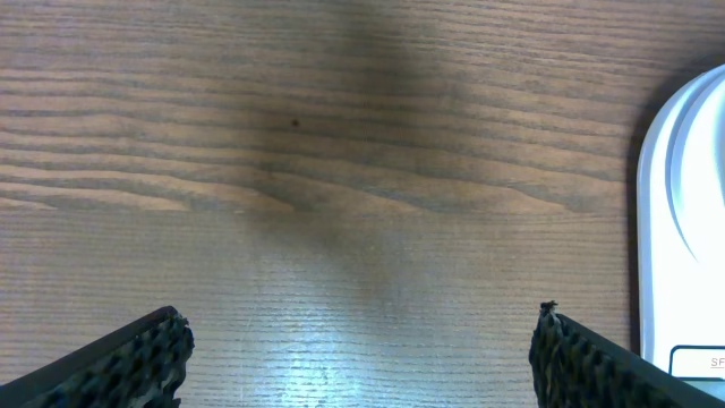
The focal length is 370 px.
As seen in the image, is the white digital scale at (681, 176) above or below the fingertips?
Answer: In the image, the white digital scale at (681, 176) is above the fingertips.
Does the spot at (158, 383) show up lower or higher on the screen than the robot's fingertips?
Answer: The spot at (158, 383) is lower in the image.
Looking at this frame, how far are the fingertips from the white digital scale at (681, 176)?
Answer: 20 cm in a straight line.
